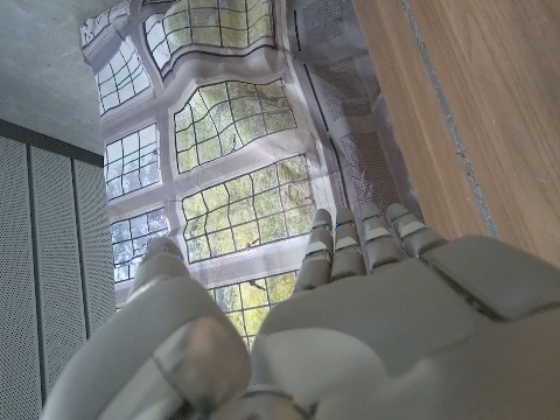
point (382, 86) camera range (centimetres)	57.8
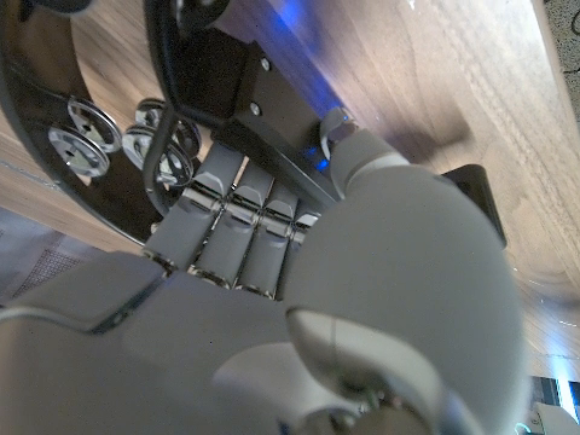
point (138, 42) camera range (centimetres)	15.9
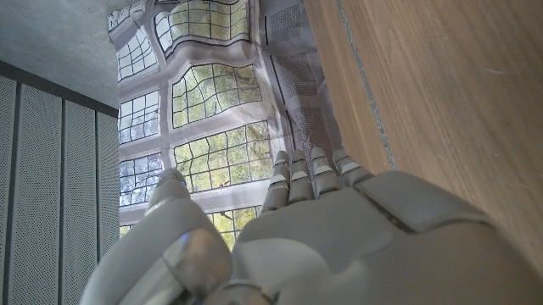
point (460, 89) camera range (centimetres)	15.8
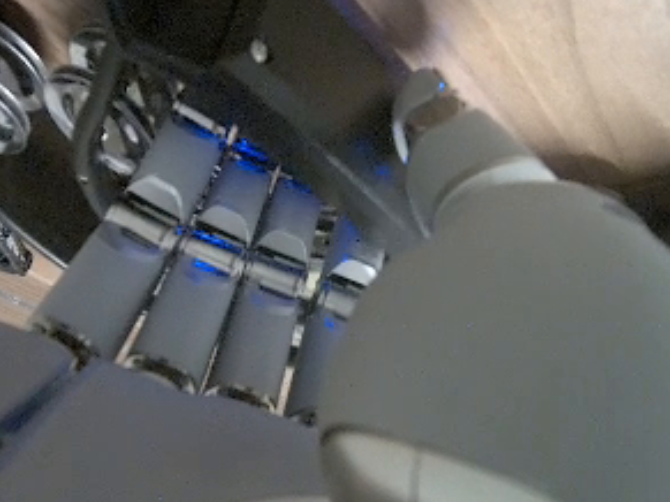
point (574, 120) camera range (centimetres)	15.9
